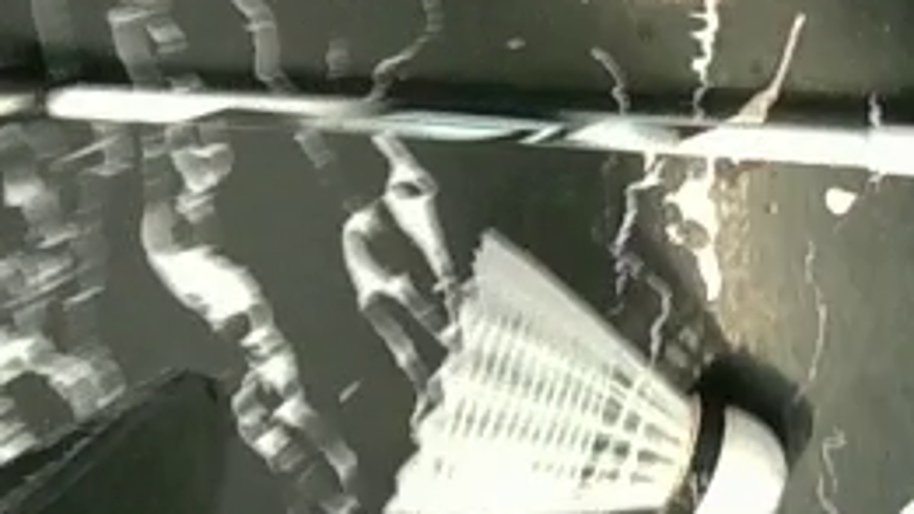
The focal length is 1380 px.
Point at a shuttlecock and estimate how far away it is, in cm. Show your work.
Pixel: (558, 424)
Opposite edges: (434, 374), (780, 499)
Size in pixels = √((780 - 434)² + (499 - 374)²) = 368 px
Real size ≈ 7.9 cm
Depth = focal length × real size / size in pixels = 1380 × 7.9 / 368 = 29.6 cm
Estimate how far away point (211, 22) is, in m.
0.315
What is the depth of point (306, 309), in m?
0.332
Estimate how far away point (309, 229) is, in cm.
32.5
